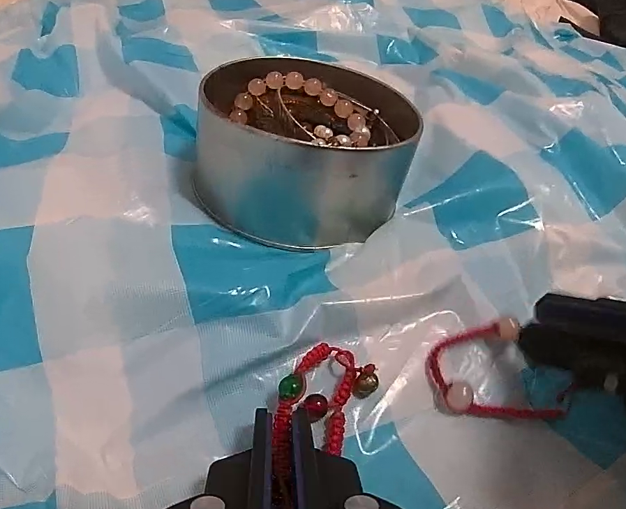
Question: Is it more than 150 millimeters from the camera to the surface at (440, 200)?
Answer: yep

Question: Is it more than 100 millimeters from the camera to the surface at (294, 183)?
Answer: yep

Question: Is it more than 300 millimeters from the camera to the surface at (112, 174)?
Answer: nope

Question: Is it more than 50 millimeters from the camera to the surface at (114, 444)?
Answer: yep

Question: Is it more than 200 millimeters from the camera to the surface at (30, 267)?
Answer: nope

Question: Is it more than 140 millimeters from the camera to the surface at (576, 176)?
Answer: yep

